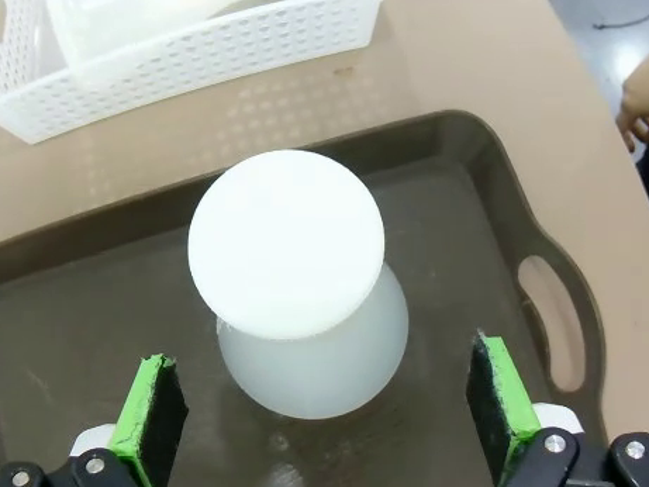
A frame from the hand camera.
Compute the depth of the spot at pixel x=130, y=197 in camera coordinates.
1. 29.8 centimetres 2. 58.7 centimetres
1
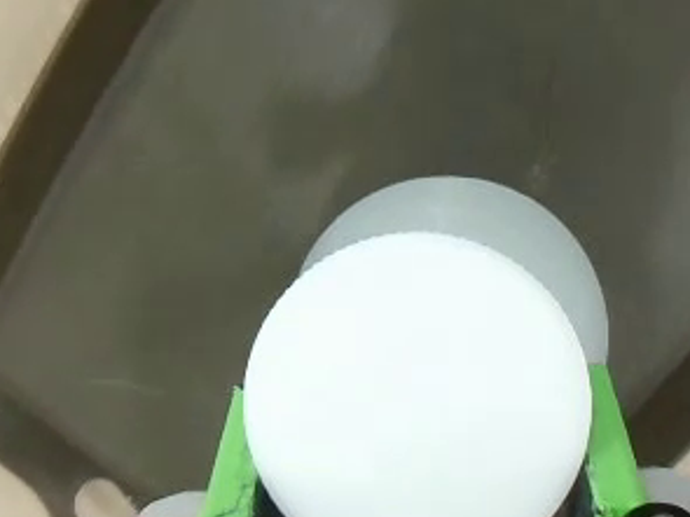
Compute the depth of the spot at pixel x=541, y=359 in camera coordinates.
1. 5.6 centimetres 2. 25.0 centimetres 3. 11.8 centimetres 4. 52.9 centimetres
3
